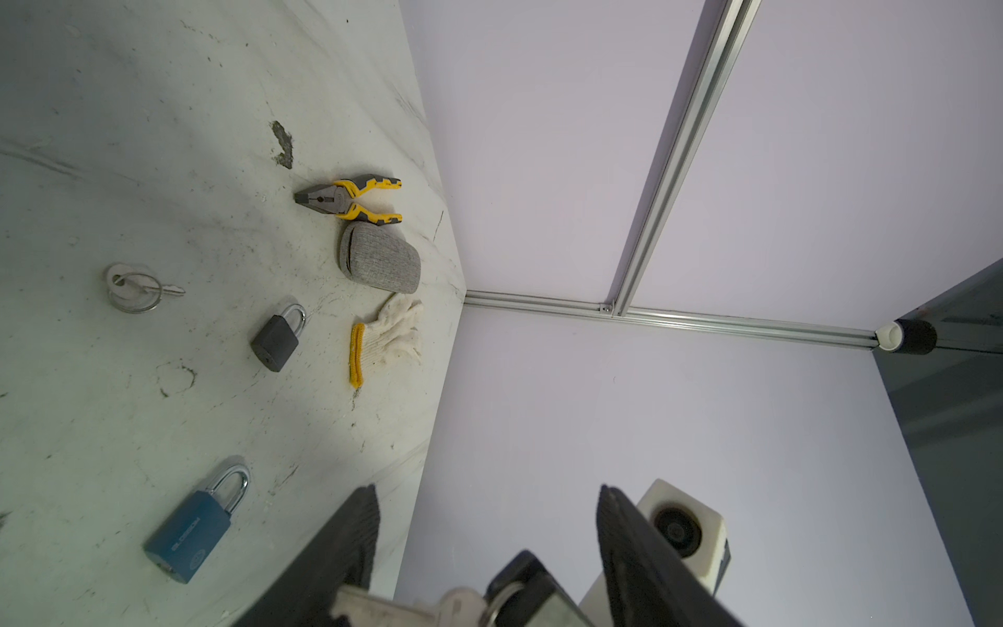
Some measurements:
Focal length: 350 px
Moving your eyes downward from the top of the picture, which do you hit first: the grey pouch or the padlock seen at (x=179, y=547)? The grey pouch.
Split the photo with one vertical cut so the padlock and the grey pouch land in different parts: is the grey pouch in the left or right part? Right.
Turned a quarter turn counterclockwise, would the white glove sit above the padlock in the picture? Yes.
Which statement about distance from the camera is true: the padlock is nearer or the white glove is nearer? The padlock is nearer.
